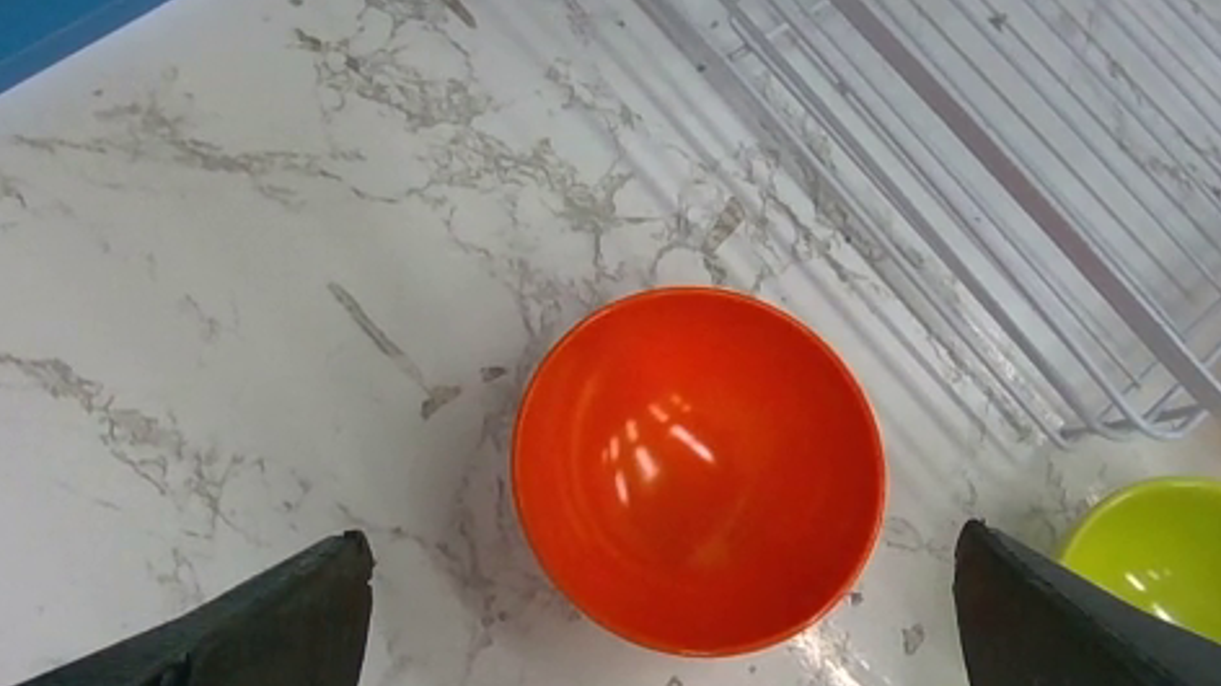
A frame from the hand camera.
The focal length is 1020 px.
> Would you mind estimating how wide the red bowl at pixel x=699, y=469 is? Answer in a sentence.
The red bowl at pixel x=699, y=469 is approximately 11.2 centimetres in width.
